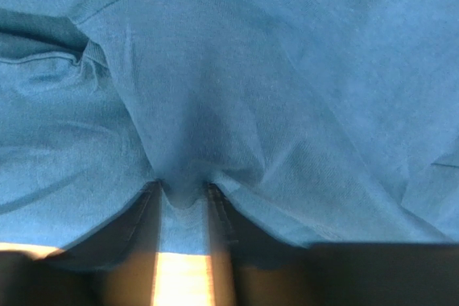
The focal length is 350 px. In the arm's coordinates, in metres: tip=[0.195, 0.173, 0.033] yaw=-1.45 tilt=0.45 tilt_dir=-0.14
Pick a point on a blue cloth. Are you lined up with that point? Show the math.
Blue cloth: at (310, 82)
Spot straight below the gripper: (181, 190)
Gap right in the picture ≈ 0.054 m
Gap up in the picture ≈ 0.044 m
Picture right, in the arm's axes = (cos(yaw), sin(yaw)) = (cos(-1.45), sin(-1.45)) = (0.121, -0.993)
Picture up, in the arm's axes = (-sin(yaw), cos(yaw)) = (0.993, 0.121)
Move = gap right · picture right + gap up · picture up = 0.054 · (0.121, -0.993) + 0.044 · (0.993, 0.121) = (0.050, -0.048) m
New position = tip + move = (0.195, 0.173) + (0.050, -0.048) = (0.245, 0.125) m
Distance to move = √(0.050² + (-0.048)²) = 0.069 m
Lined up (within 0.02 m)? 0.069 ≥ 0.02, so no
